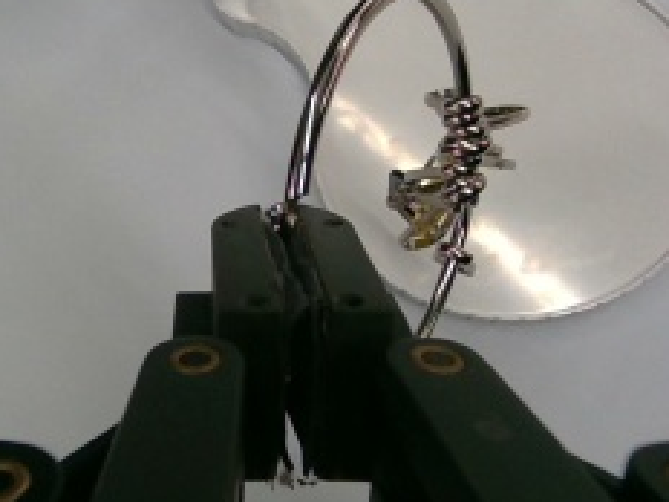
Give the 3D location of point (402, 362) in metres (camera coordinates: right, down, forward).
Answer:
(0.007, 0.013, 0.075)

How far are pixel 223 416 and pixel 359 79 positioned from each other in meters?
0.266

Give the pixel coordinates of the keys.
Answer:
[451, 171]

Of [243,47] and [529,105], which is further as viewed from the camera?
[243,47]

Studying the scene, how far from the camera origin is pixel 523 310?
28.3 cm

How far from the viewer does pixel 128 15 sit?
0.342 m

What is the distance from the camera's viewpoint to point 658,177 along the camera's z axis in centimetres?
28.9

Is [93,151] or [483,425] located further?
[93,151]

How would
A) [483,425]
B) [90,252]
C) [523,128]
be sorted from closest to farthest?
[483,425] < [523,128] < [90,252]

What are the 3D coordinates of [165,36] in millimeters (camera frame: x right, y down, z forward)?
(-94, -121, 337)

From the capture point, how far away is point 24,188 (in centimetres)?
33.2

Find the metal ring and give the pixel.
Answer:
[364, 50]

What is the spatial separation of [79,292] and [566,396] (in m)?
0.237

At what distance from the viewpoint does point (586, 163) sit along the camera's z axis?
291 millimetres

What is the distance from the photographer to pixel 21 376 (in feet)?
1.038

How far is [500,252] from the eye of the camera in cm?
28.7

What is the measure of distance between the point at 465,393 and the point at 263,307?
0.026 metres

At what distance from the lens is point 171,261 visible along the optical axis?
316 mm

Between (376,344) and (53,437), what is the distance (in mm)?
287
